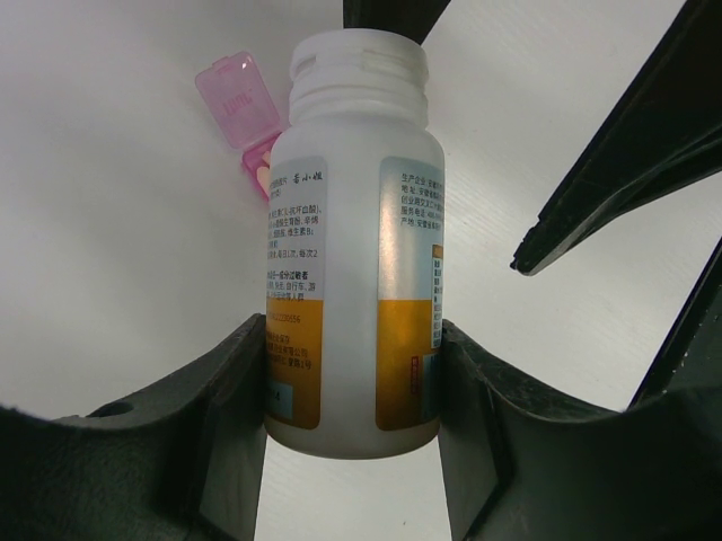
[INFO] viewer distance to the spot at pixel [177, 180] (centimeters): 23
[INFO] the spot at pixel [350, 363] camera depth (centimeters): 11
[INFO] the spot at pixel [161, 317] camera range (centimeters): 23
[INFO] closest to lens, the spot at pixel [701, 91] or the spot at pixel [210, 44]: spot at pixel [701, 91]
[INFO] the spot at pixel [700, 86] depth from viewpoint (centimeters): 7
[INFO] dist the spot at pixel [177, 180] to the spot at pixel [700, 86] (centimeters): 22
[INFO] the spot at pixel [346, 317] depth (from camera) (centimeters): 11
